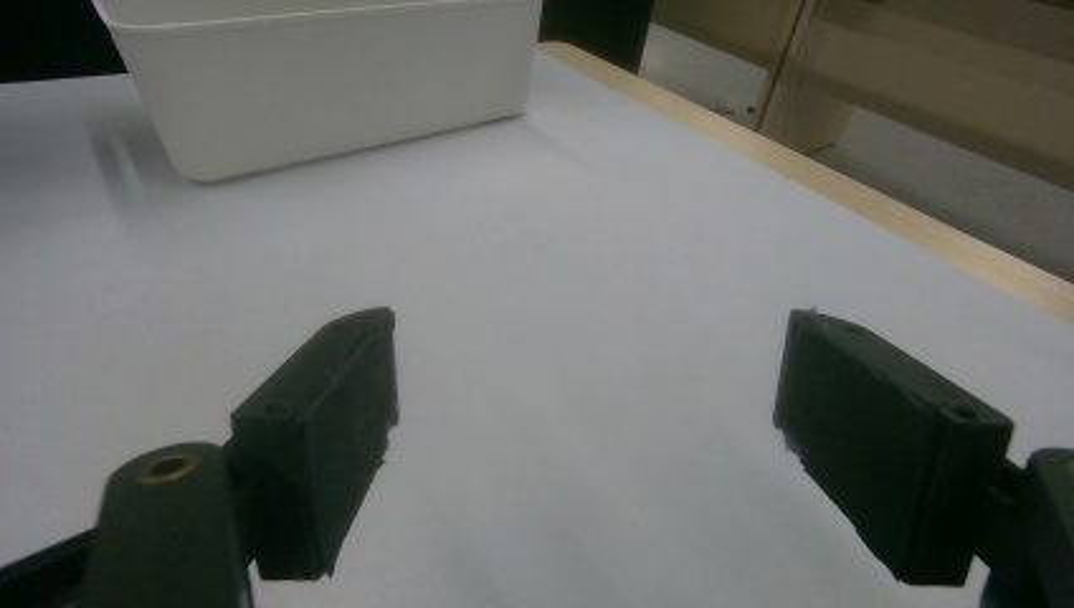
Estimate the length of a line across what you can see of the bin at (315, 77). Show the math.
Physical size ≈ 25.5 cm
Opposite edges: (140, 91), (528, 91)
Size in pixels = 528 - 140 = 388 px
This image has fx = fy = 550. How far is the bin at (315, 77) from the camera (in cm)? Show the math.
Depth = focal length * physical size / size in pixels = 550 * 25.5 / 388 = 36.1 cm
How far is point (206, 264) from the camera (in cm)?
28.7
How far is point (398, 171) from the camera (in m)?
0.373
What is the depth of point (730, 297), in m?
0.304
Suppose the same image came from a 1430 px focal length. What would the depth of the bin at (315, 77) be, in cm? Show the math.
Depth = focal length * physical size / size in pixels = 1430 * 25.5 / 388 = 94.0 cm
